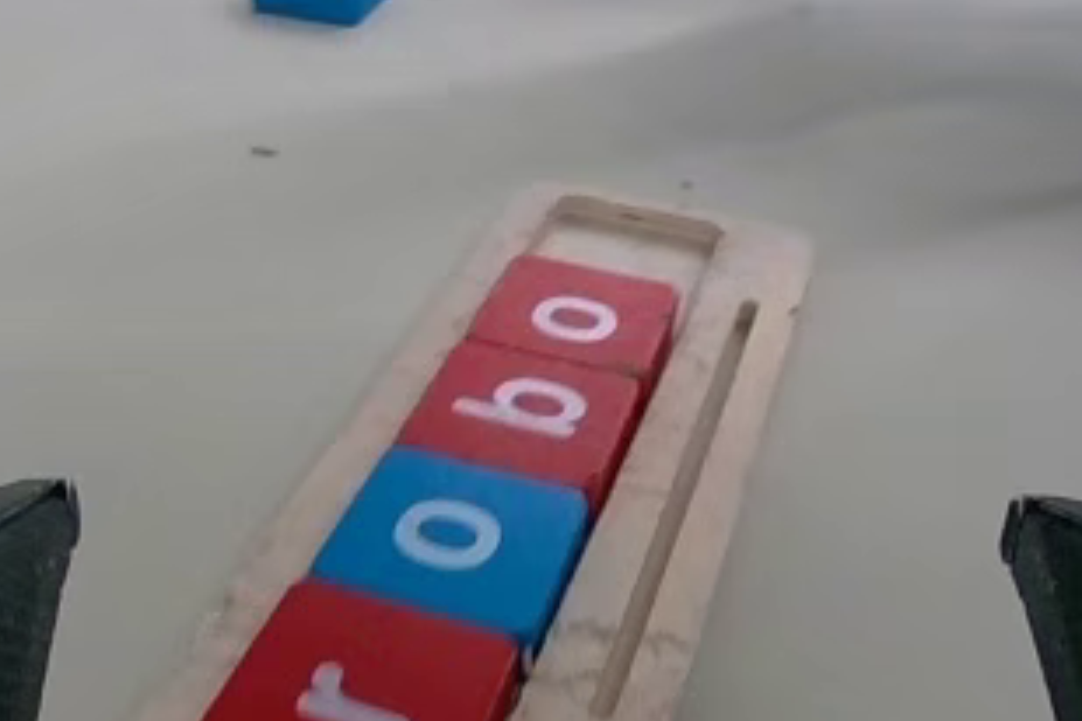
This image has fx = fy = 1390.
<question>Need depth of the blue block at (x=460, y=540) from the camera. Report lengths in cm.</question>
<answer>17.3 centimetres.</answer>
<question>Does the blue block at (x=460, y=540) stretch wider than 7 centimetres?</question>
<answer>No.</answer>
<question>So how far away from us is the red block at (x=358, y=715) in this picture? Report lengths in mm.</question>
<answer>149 millimetres.</answer>
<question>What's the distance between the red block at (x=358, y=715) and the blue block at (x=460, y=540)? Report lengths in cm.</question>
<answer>3.2 centimetres.</answer>
